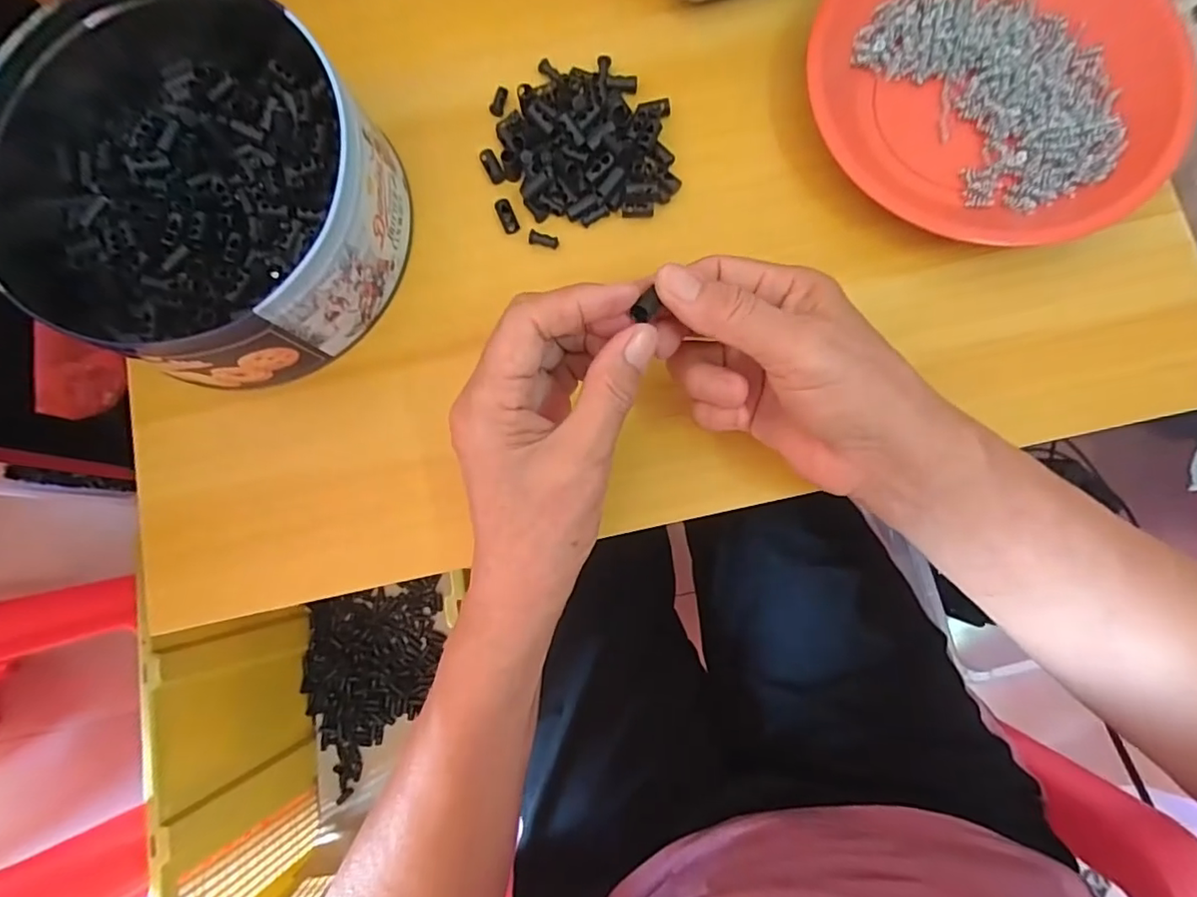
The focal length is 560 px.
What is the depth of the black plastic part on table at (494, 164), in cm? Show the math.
Edges: (484, 149), (501, 183)
True size ≈ 2.2 cm
Apparent size = √((501 − 484)² + (183 − 149)²) = 38 px
Depth = focal length × true size / apparent size = 560 × 2.2 / 38 = 32.4 cm
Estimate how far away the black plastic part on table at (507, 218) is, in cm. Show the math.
Edges: (499, 199), (514, 233)
True size ≈ 2.2 cm
Apparent size = √((514 − 499)² + (233 − 199)²) = 37 px
Depth = focal length × true size / apparent size = 560 × 2.2 / 37 = 33.3 cm
